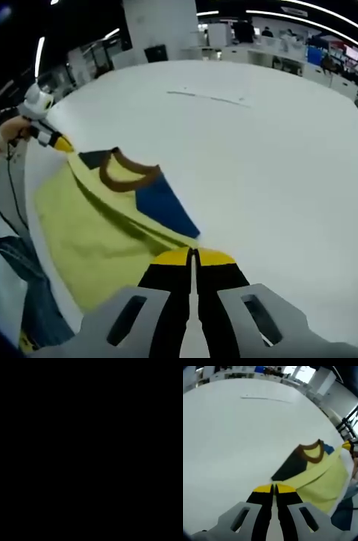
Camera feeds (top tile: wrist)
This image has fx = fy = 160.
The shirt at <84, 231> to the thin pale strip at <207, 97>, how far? approx. 0.42 metres
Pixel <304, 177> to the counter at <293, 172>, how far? approx. 0.02 metres
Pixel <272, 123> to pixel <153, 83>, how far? approx. 0.53 metres
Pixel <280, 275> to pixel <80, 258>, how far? approx. 0.25 metres
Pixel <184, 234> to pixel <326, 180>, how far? approx. 0.23 metres
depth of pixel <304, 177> approx. 0.18 metres
